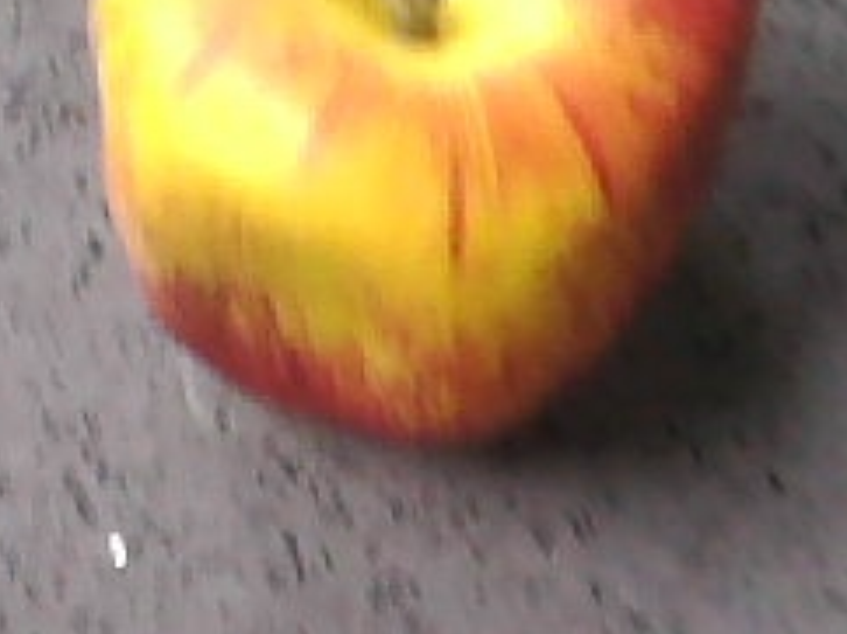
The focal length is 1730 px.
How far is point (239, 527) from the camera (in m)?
0.215
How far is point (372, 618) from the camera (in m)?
0.210
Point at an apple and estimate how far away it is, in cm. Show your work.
Location: (435, 75)
Opposite edges: (99, 92), (736, 92)
Size in the image = 736 - 99 = 637 px
Actual size ≈ 6.0 cm
Distance from the camera = focal length * actual size / size in the image = 1730 * 6.0 / 637 = 16.3 cm
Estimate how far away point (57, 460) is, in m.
0.223
